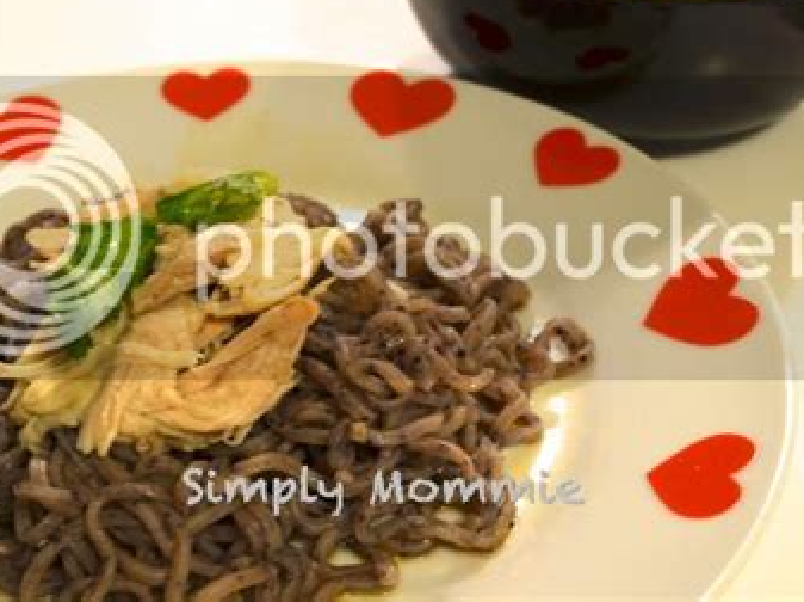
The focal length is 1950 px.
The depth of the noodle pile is 41.8 centimeters.
